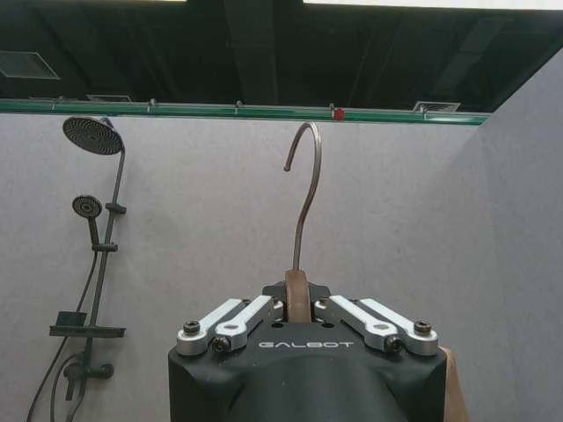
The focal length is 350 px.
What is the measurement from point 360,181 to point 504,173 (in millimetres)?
643

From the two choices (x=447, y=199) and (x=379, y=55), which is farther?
(x=379, y=55)

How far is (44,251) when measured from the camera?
160.8cm

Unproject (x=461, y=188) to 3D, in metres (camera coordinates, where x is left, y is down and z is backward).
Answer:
(-0.906, -0.123, -1.688)

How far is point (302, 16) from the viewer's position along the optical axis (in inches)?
130.62

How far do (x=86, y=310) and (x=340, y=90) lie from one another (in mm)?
3814

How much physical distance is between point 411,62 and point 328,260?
318.3 centimetres

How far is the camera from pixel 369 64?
12.765 feet

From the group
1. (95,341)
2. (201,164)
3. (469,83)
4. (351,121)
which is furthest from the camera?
(469,83)

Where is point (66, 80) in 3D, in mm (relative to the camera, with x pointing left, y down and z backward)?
(2542, -1605, -4104)

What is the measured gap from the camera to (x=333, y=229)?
163.3 cm

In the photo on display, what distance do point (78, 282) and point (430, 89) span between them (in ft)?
13.221

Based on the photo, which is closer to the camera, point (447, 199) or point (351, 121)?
point (447, 199)

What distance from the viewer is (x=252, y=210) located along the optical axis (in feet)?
5.447

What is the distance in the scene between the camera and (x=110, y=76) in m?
4.048

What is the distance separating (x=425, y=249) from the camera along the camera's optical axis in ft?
5.269

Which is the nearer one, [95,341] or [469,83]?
[95,341]

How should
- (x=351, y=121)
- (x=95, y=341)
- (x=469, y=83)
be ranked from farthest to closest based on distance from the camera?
(x=469, y=83), (x=351, y=121), (x=95, y=341)

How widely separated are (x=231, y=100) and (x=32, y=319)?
3.621 m

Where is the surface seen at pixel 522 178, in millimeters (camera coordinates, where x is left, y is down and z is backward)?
(-1033, -150, -1441)

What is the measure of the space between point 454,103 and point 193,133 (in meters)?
3.524

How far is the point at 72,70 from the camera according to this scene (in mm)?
3917

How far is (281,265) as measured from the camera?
5.205ft
